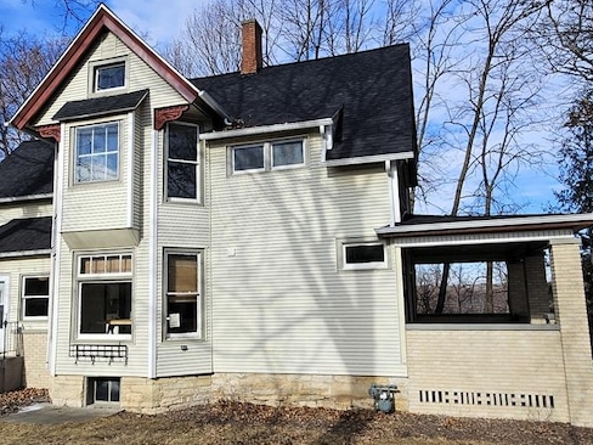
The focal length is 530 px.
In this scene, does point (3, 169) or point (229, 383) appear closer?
point (229, 383)

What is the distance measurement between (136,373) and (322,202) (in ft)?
17.3

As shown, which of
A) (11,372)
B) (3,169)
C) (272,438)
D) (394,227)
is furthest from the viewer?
(3,169)

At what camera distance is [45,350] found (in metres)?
13.0

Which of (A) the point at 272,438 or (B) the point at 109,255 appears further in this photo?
(B) the point at 109,255

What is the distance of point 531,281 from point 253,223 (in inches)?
274

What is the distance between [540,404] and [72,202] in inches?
398

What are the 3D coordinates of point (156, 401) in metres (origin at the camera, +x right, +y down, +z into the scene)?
(-2.84, 3.62, 10.71)

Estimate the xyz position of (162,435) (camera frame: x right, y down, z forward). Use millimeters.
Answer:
(-2288, 3621, 9025)

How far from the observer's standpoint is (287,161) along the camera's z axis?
1189cm

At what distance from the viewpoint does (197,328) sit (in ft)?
38.0

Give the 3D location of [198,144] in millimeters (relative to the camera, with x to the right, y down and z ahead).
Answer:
(-2282, -1829, 12193)

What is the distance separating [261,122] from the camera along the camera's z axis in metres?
12.1

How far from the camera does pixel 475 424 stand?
9658 millimetres

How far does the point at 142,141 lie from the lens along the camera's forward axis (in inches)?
455

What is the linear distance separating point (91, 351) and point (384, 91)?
9121mm

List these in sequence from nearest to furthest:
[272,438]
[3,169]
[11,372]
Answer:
[272,438] < [11,372] < [3,169]

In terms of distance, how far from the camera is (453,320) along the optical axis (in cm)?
1461

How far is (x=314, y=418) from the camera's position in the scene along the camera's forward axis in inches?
404

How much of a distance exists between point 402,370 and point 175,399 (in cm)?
465

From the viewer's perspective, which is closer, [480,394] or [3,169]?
[480,394]

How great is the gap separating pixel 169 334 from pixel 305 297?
9.78 ft

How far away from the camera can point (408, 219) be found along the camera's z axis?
11402 millimetres
